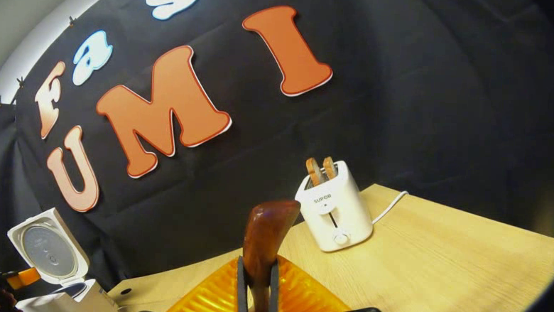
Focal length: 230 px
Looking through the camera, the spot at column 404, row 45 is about 0.505 m away.
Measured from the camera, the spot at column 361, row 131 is 0.624 m away.
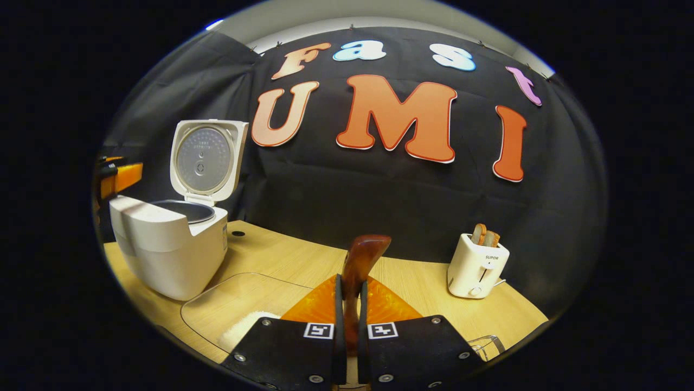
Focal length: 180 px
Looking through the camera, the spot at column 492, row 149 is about 0.399 m away.
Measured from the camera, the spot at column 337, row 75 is 0.496 m away.
